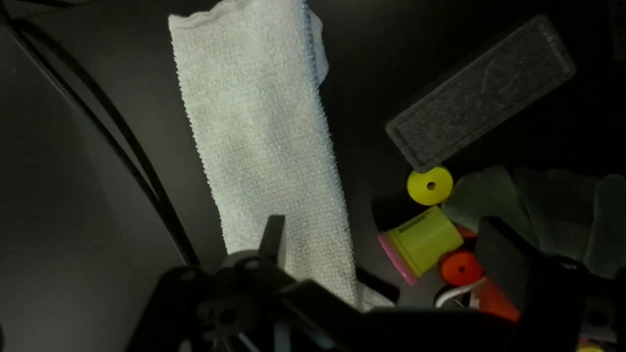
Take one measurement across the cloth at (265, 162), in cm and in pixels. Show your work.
Real span ≈ 10.7 cm
Endpoints: (207, 177), (332, 146)
Apparent span = √((332 − 207)² + (177 − 146)²) = 129 px
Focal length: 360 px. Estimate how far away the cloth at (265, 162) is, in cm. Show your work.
Distance from the camera = focal length × real span / apparent span = 360 × 10.7 / 129 = 29.9 cm
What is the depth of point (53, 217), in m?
0.349
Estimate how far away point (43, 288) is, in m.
0.380
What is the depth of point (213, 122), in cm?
28.2
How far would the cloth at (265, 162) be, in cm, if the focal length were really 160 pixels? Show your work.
Distance from the camera = focal length × real span / apparent span = 160 × 10.7 / 129 = 13.3 cm
